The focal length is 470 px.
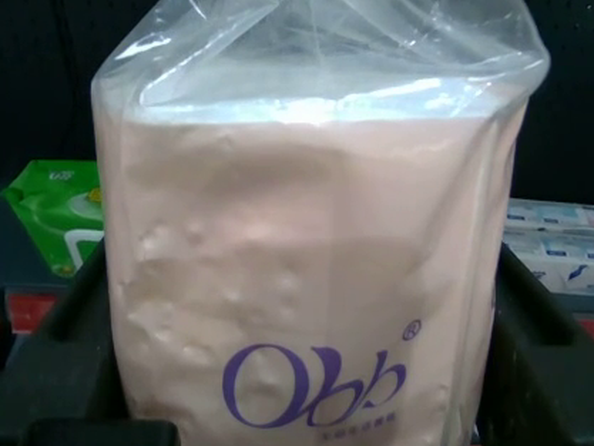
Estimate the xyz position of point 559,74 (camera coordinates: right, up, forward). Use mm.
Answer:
(330, 189, 620)

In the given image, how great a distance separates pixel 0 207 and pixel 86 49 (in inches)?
8.52

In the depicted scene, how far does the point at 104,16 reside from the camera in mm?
515

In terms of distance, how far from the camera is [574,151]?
69.3cm

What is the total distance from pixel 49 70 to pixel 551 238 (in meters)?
0.589

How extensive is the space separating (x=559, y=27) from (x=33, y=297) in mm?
652

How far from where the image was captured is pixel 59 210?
337 millimetres

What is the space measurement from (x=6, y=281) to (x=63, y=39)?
0.980ft

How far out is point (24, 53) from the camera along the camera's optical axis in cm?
52.7

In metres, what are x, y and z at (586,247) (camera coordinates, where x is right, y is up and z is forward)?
(0.272, -0.023, 0.468)

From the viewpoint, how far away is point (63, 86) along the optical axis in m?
0.560

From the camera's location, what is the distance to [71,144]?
54.0 centimetres

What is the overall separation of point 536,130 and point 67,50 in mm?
622

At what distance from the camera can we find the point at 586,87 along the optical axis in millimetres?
637

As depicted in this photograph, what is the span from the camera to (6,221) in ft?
1.472

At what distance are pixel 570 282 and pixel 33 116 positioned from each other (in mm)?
633

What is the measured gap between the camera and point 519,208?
493 mm

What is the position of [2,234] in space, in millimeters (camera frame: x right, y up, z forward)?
(-294, -11, 437)
